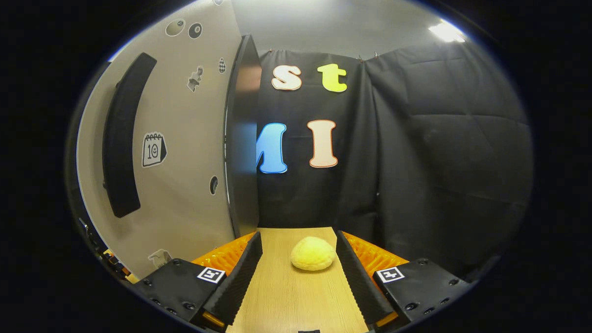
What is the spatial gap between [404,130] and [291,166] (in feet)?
2.18

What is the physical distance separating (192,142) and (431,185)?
909 millimetres

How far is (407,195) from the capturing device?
656 mm

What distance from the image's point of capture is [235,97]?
334mm

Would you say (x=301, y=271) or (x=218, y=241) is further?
(x=301, y=271)

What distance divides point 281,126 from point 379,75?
0.77m

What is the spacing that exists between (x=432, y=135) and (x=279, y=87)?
2.912 feet

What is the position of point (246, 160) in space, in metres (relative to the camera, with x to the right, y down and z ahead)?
(-0.159, -0.023, 0.482)

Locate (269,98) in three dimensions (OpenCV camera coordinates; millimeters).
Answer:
(-154, -440, 805)

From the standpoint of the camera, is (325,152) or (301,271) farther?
(325,152)

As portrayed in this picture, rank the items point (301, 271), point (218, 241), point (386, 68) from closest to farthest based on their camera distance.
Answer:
point (218, 241) → point (301, 271) → point (386, 68)

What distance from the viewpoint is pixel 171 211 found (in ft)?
0.48

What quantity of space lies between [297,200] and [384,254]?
0.78m

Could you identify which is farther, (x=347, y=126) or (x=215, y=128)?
(x=347, y=126)

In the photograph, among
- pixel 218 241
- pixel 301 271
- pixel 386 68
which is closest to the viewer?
pixel 218 241

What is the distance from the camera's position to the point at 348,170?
2.835ft

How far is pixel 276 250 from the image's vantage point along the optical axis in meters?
0.57

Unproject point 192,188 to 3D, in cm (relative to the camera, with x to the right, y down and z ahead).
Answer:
(-16.2, 3.8, 20.4)

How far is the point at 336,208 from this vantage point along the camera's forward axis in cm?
87.2

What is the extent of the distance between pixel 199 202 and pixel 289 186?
2.082 ft

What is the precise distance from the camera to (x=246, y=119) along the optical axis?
0.46m

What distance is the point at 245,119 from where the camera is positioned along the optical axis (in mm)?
454

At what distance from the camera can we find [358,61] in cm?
87.0
